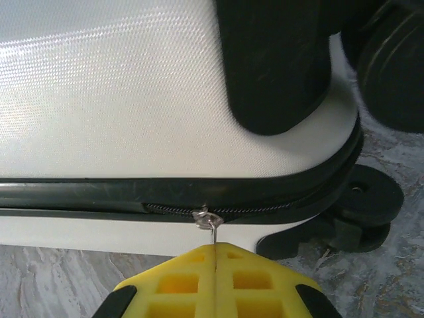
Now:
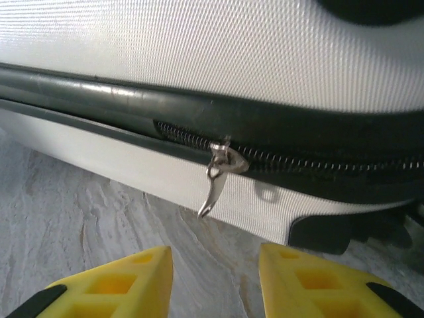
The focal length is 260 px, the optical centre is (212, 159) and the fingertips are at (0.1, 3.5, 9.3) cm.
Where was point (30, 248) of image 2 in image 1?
out of view
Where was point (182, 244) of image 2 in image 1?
[110, 283]
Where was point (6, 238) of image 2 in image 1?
out of view
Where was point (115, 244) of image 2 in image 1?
[51, 295]
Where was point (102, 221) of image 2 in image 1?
[39, 276]
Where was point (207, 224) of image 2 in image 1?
[131, 262]
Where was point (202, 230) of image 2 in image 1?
[127, 269]
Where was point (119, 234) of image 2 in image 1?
[55, 285]
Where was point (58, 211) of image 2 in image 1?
out of view
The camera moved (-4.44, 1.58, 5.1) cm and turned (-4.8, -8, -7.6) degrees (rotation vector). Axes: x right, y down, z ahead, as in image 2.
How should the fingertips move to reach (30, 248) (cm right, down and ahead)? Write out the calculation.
Match in image 1: out of view, so can't triangulate
Estimated depth ≈ 20.4 cm
Right of the camera ≈ -14.5 cm
Down from the camera ≈ 7.1 cm
Offset = (right, down, depth) − fingertips = (-14.5, 7.1, 20.4) − (0.1, 3.5, 9.3) = (-14.6, 3.6, 11.1) cm
Between the fingers? no
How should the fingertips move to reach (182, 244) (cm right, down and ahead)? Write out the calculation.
Match in image 1: (110, 283)
Lens distortion: small
Corrected for the turn = (110, 283) rotated by (4.8, 8, 7.6) degrees = (140, 241)
Parallax in x = 140 − 182 = -42 px
Pixels from centre = 140 − 212 = -72 px
Depth = (focal length × move right − pixels from centre × move ahead) ÷ parallax = (260 × (-4.44) − (-72) × 5.1) ÷ (-42) = (-1154.4 − (-367.2)) ÷ (-42) = -787.2 ÷ (-42) = 18.7 cm
Right of the camera = (x − centre x) × depth ÷ focal length = (182 − 212) × 18.7 ÷ 260 = -2.2 cm
Down from the camera = (y − centre y) × depth ÷ focal length = (244 − 159) × 18.7 ÷ 260 = 6.1 cm
Offset = (right, down, depth) − fingertips = (-2.2, 6.1, 18.7) − (0.1, 3.5, 9.3) = (-2.3, 2.6, 9.4) cm
Between the fingers? no
